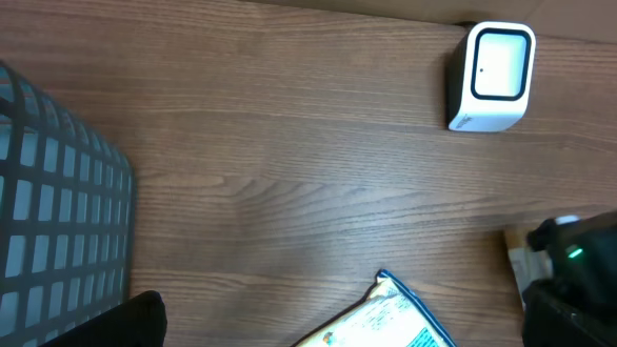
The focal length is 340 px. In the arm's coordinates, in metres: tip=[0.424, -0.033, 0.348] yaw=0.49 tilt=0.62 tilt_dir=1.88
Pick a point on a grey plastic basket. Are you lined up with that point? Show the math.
Grey plastic basket: pixel (66, 174)
Where the gripper would land if lowered straight down: (304, 257)
Error right in the image ≈ -0.194 m
Error up in the image ≈ 0.070 m
Image right, in the arm's axes = (cos(yaw), sin(yaw)) = (cos(0.49), sin(0.49)) = (0.882, 0.471)
Image up, in the arm's axes = (-sin(yaw), cos(yaw)) = (-0.471, 0.882)
Move = error right × image right + error up × image up = -0.194 × (0.882, 0.471) + 0.070 × (-0.471, 0.882) = (-0.204, -0.030) m
Goal = tip + move = (0.424, -0.033) + (-0.204, -0.030) = (0.220, -0.063) m
Distance to move = √((-0.204)² + (-0.030)²) = 0.206 m
Lined up (within 0.02 m)? 0.206 ≥ 0.02, so no
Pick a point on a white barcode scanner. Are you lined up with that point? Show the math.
White barcode scanner: pixel (490, 64)
Where the gripper would land if lowered straight down: (304, 257)
Error right in the image ≈ 0.219 m
Error up in the image ≈ 0.236 m
Image right, in the arm's axes = (cos(yaw), sin(yaw)) = (cos(0.49), sin(0.49)) = (0.882, 0.471)
Image up, in the arm's axes = (-sin(yaw), cos(yaw)) = (-0.471, 0.882)
Move = error right × image right + error up × image up = 0.219 × (0.882, 0.471) + 0.236 × (-0.471, 0.882) = (0.082, 0.311) m
Goal = tip + move = (0.424, -0.033) + (0.082, 0.311) = (0.506, 0.278) m
Distance to move = √(0.082² + 0.311²) = 0.322 m
Lined up (within 0.02 m)? 0.322 ≥ 0.02, so no
